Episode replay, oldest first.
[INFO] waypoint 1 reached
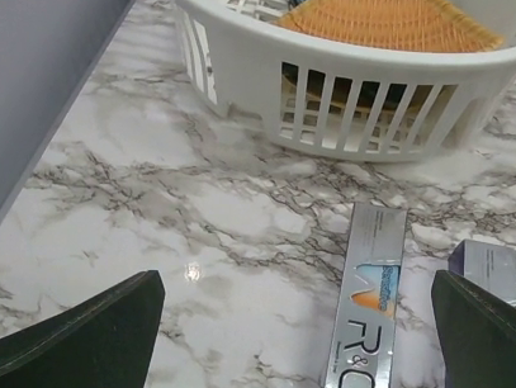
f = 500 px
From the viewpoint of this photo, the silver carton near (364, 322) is 14.4 in away.
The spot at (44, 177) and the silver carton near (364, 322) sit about 12.8 in from each other.
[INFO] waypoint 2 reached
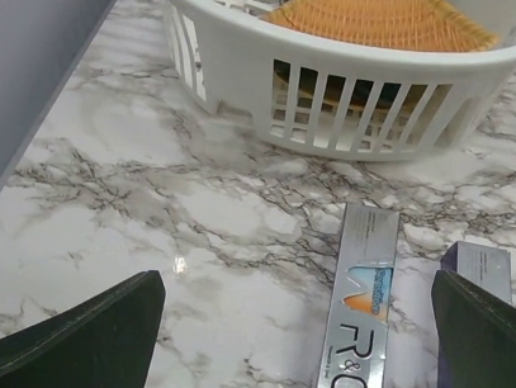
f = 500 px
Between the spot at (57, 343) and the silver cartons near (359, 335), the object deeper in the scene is the silver cartons near (359, 335).
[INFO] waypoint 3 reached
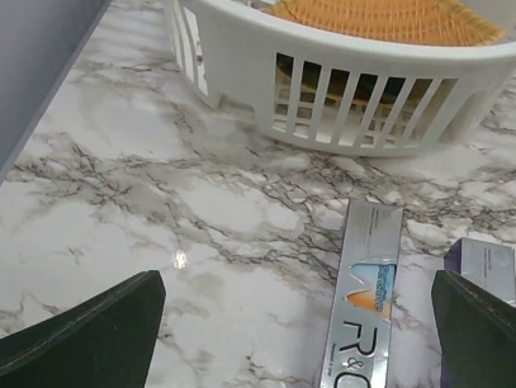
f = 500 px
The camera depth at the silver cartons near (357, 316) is 14.2 in.
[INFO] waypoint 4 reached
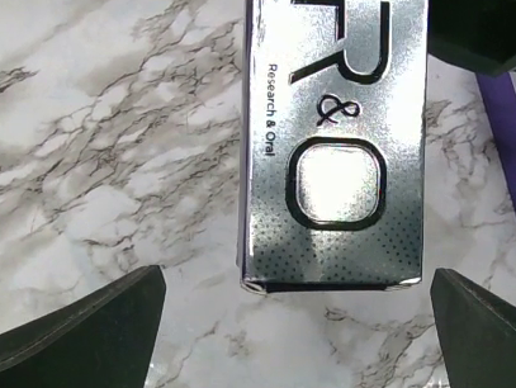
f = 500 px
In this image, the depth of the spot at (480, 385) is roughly 3.9 in.
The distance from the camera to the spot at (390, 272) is 4.9 in.
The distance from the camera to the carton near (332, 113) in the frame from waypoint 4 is 5.0 in.
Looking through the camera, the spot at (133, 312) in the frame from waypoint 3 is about 5.1 in away.
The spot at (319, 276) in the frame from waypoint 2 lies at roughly 16.8 in from the camera.
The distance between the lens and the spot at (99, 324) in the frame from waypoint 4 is 4.4 in.
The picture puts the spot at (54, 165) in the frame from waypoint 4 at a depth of 13.1 in.
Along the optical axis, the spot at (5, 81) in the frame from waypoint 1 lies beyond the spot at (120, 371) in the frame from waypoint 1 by 14.7 in.
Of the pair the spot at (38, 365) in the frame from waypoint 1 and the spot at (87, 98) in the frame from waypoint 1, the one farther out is the spot at (87, 98) in the frame from waypoint 1.
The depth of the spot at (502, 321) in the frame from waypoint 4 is 3.6 in.
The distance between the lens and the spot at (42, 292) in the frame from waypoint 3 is 16.1 in.
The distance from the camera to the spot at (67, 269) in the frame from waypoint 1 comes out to 17.2 in.
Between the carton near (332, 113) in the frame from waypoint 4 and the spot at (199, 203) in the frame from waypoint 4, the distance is 8.3 in.
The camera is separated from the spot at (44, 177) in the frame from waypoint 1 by 19.3 in.
